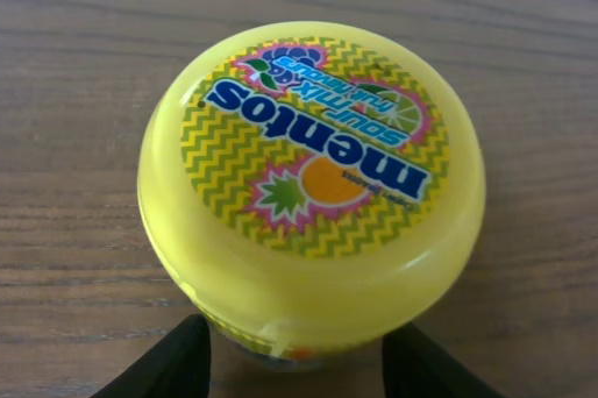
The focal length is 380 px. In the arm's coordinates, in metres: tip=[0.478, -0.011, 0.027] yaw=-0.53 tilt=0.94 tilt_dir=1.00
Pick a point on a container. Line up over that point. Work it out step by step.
Container: pixel (283, 186)
Going straight down, the gripper lands at: (295, 346)
Gap right in the picture ≈ -0.004 m
Gap up in the picture ≈ 0.021 m
Picture right, in the arm's axes = (cos(yaw), sin(yaw)) = (cos(-0.53), sin(-0.53)) = (0.863, -0.506)
Picture up, in the arm's axes = (-sin(yaw), cos(yaw)) = (0.506, 0.863)
Move = gap right * picture right + gap up * picture up = -0.004 * (0.863, -0.506) + 0.021 * (0.506, 0.863) = (0.007, 0.020) m
New position = tip + move = (0.478, -0.011) + (0.007, 0.020) = (0.485, 0.009) m
Distance to move = sqrt(0.007^2 + 0.020^2) = 0.021 m
Lined up before moving (within 0.02 m)? 0.021 >= 0.02, so no
